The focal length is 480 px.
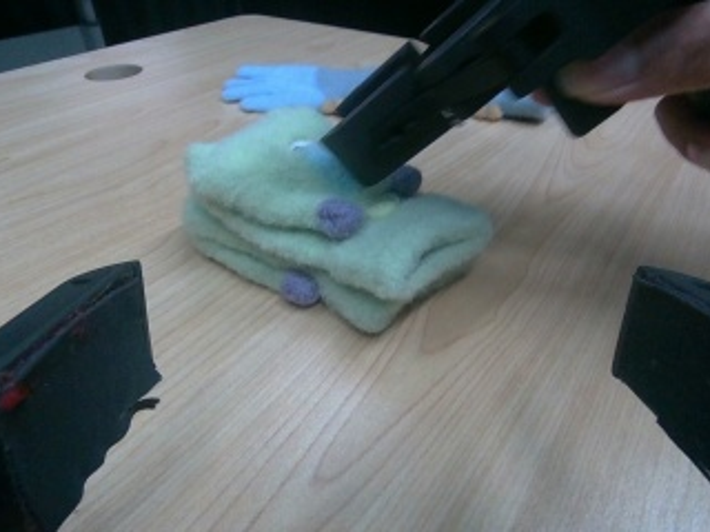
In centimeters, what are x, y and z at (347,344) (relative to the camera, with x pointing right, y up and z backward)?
(-0.3, -2.8, -17.1)

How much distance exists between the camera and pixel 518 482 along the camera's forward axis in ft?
0.44

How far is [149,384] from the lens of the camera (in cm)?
8.7

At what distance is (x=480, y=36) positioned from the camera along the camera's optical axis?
124 millimetres

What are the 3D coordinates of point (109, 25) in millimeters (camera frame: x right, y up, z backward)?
(-809, 795, -1549)

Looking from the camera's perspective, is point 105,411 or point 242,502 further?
point 242,502

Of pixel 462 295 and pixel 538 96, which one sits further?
pixel 462 295

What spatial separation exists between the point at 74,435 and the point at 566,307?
0.568 feet

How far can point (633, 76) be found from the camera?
133 mm

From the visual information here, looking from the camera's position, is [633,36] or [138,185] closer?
[633,36]

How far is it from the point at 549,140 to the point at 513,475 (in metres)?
0.24

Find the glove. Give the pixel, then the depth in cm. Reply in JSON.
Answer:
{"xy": [345, 233], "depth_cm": 17.0}

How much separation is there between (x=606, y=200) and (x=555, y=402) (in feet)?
0.47

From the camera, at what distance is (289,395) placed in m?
0.15

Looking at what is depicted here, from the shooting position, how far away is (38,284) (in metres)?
0.20

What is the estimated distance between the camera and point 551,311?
0.19 m

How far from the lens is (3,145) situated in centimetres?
30.3

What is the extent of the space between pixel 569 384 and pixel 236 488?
109 millimetres
